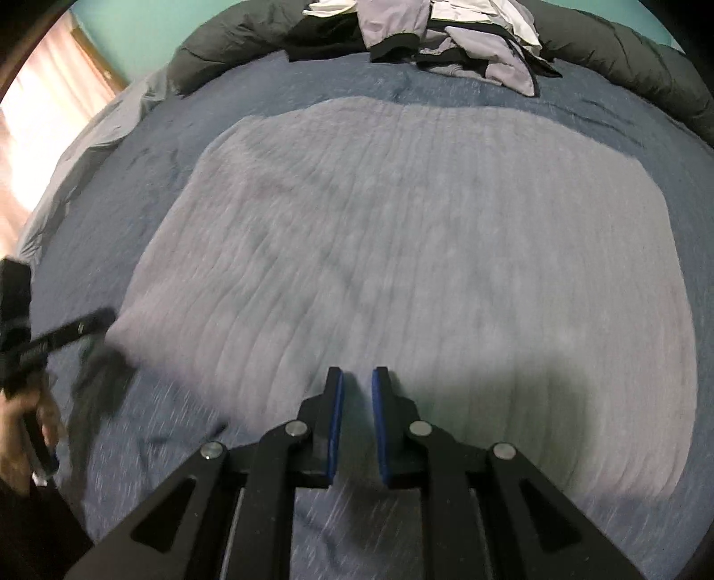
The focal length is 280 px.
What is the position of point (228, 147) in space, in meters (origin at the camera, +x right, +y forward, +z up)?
(-0.132, 0.224, 0.161)

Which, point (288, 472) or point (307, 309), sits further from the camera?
point (307, 309)

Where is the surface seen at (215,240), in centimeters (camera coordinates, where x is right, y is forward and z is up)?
(-10.8, 18.4, 4.8)

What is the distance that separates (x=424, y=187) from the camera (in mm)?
166

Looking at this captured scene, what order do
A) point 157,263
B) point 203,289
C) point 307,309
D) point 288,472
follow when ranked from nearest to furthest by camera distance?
point 288,472
point 307,309
point 203,289
point 157,263

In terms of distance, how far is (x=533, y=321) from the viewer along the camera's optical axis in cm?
11.2

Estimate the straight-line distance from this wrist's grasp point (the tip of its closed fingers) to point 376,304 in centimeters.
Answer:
3.8

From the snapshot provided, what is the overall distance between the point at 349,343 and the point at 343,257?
5.1 cm

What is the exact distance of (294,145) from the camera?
21.0 centimetres

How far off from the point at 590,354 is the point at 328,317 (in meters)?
0.14

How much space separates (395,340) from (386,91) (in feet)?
1.05

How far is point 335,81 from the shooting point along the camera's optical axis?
0.31m

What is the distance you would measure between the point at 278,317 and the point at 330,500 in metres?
0.10

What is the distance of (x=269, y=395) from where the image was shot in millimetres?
126

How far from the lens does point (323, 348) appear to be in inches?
5.15

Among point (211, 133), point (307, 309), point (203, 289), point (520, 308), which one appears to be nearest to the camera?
point (520, 308)

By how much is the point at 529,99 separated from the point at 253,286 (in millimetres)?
399

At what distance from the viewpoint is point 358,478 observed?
101mm

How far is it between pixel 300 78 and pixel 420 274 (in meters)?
0.45

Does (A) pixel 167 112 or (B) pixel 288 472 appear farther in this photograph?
(A) pixel 167 112

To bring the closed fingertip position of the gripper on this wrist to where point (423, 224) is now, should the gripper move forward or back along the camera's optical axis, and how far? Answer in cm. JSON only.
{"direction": "forward", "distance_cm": 2.4}

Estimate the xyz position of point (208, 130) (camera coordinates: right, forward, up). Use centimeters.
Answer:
(-24.4, 33.1, 28.3)

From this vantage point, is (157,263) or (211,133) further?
(211,133)

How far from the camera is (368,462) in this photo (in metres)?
0.10

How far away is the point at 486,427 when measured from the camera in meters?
0.10

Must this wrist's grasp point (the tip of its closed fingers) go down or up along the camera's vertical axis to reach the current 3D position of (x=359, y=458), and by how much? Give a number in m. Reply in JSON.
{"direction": "down", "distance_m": 0.031}

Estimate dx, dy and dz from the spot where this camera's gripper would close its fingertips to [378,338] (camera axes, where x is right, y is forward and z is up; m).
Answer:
(0.009, -0.001, 0.020)
